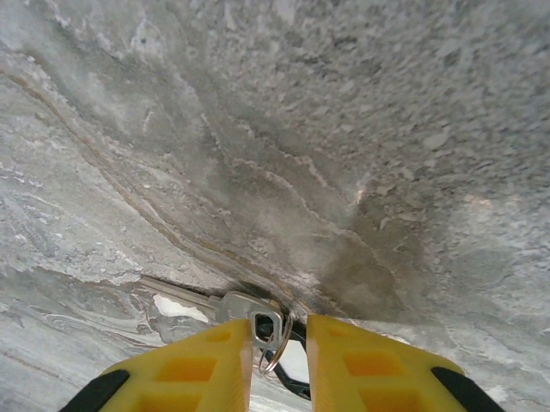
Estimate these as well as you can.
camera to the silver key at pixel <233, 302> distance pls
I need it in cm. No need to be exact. Estimated at 10 centimeters.
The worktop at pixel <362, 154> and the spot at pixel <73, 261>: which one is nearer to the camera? The worktop at pixel <362, 154> sits closer.
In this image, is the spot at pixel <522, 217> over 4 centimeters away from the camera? Yep.
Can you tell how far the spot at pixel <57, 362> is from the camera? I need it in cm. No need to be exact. That's 22 centimeters.
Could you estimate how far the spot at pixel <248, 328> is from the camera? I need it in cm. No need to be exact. That's 9 centimeters.
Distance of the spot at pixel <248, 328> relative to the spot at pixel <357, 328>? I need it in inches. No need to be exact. ~1 inch
